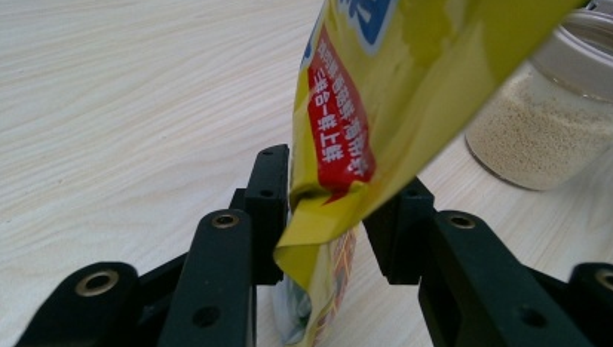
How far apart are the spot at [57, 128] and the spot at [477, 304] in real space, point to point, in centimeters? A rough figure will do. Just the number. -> 26
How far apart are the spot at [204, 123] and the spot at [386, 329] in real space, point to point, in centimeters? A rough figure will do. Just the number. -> 18
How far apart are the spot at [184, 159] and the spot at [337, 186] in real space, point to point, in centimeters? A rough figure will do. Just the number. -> 16
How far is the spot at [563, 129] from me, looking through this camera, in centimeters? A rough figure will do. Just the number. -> 19
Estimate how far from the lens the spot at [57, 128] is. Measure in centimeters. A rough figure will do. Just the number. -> 21
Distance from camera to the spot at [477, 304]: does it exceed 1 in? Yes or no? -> Yes.
